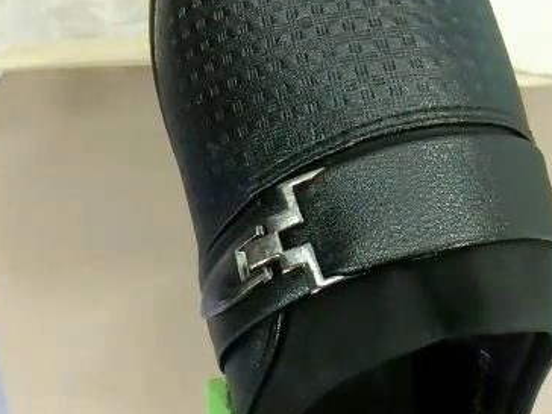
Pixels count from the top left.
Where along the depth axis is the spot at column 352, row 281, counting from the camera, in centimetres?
Maybe 9.9 centimetres.
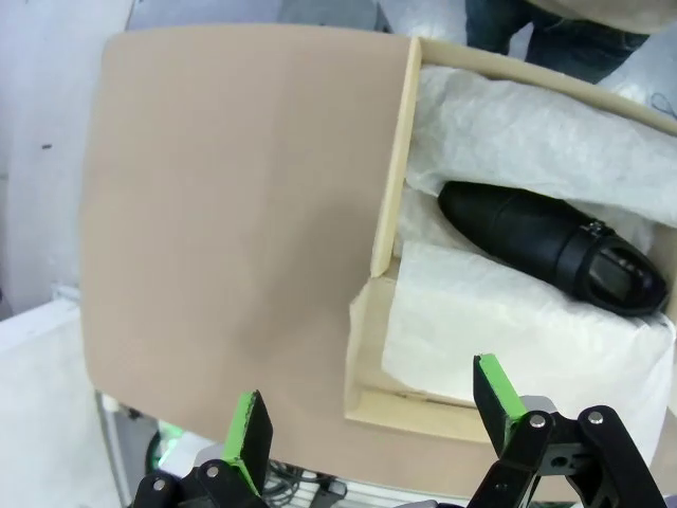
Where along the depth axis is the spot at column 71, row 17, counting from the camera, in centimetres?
Maybe 140.1 centimetres.
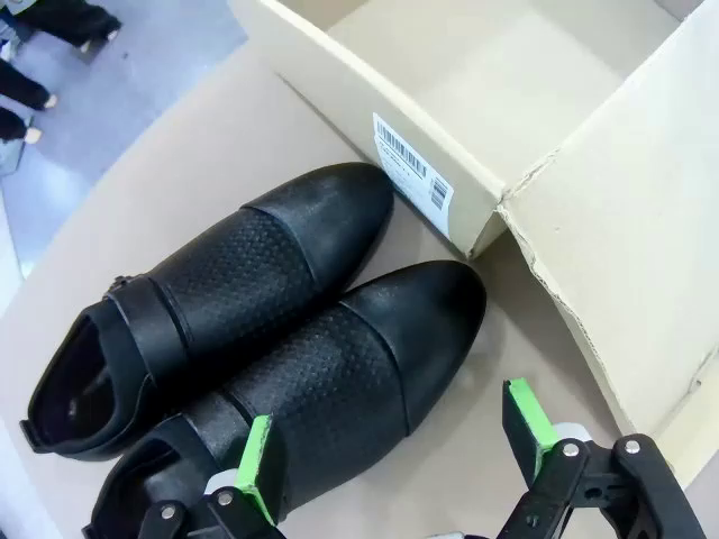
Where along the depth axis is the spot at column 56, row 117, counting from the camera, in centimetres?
Maybe 158.4 centimetres.
